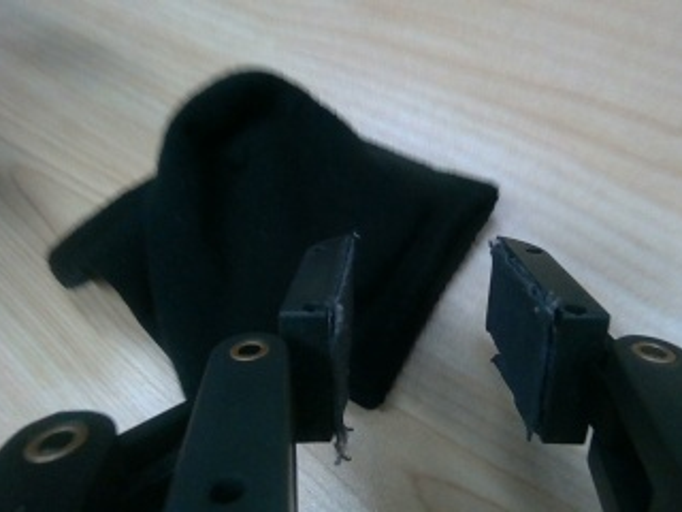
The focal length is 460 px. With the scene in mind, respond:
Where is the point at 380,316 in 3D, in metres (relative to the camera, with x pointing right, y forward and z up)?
(0.010, 0.112, -0.015)

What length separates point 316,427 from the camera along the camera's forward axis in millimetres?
72

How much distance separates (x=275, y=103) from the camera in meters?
0.149

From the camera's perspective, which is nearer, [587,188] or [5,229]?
[587,188]

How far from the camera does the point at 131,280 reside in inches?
5.37

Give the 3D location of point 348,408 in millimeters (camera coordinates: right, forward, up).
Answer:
(2, 114, -38)

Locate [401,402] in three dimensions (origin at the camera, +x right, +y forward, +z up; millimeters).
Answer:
(16, 121, -38)

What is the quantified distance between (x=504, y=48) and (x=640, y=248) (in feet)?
0.290

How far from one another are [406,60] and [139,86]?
110 mm

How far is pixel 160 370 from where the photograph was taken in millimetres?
135

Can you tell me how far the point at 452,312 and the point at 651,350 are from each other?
0.059 m

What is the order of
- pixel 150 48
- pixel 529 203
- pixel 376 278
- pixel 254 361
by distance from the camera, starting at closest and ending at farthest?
pixel 254 361 → pixel 376 278 → pixel 529 203 → pixel 150 48

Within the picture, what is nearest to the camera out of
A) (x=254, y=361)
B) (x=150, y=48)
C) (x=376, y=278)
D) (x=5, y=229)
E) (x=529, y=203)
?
(x=254, y=361)

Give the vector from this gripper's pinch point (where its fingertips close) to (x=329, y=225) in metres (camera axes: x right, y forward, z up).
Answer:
(-0.021, 0.018, 0.015)

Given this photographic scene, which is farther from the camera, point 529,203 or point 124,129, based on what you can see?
point 124,129

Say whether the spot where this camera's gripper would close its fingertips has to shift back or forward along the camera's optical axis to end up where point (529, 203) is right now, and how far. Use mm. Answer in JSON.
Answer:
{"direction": "forward", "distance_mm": 26}

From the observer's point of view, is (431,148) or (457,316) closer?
(457,316)

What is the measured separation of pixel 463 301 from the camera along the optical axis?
0.123 metres

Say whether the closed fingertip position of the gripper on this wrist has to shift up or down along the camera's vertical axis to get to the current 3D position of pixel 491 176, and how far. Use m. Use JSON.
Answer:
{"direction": "up", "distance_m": 0.032}

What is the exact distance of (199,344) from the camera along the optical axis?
12.3 cm

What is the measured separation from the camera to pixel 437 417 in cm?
11.7

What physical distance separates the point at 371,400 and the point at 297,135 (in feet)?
0.266

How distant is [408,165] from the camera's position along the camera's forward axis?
0.134 meters

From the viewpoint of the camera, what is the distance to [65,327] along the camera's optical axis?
0.505ft

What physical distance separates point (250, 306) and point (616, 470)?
0.297ft

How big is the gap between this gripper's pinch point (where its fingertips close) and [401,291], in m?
0.004

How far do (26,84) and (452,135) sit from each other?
188 mm
